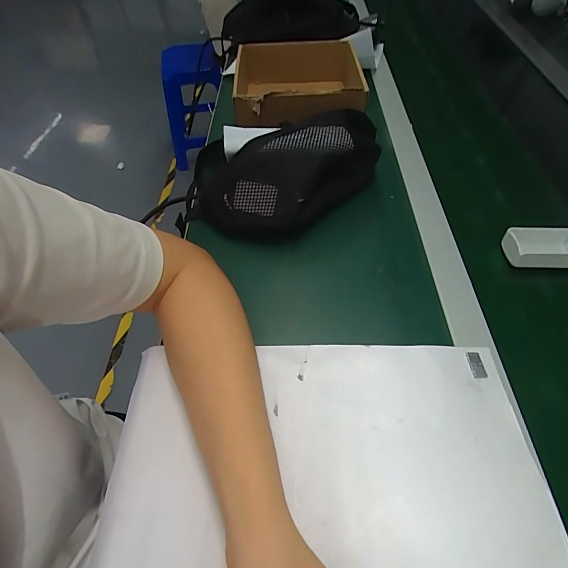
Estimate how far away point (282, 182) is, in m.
0.377
